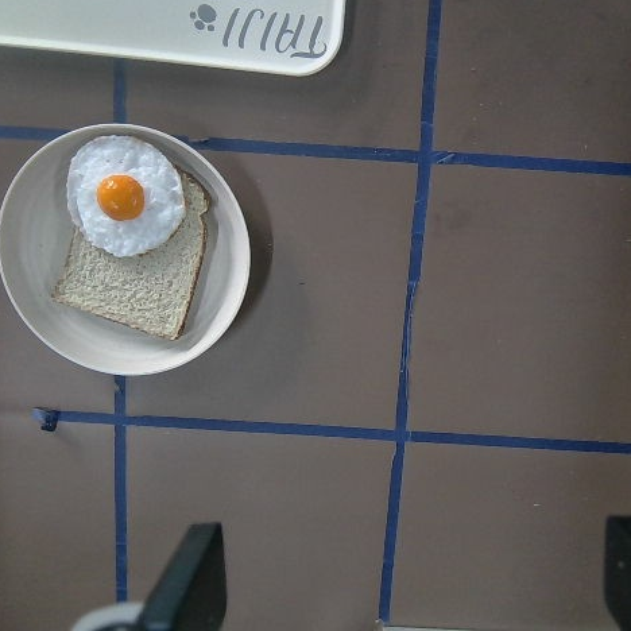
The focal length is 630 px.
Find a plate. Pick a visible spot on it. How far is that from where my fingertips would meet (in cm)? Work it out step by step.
Where the fingertips would meet: pixel (410, 533), depth ≈ 16.0 cm
Plate: pixel (35, 227), depth ≈ 50.1 cm
Forward = object depth − fingertip depth = 50.1 − 16.0 = 34.1 cm
Right of the fingertips ≈ -27.5 cm
Down from the fingertips ≈ -12.2 cm
Straight-line distance = √(forward² + right² + down²) = √(34.1² + (-27.5)² + (-12.2)²) = 45.5 cm
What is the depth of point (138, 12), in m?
0.481
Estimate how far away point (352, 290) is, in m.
0.521
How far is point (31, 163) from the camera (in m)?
0.475
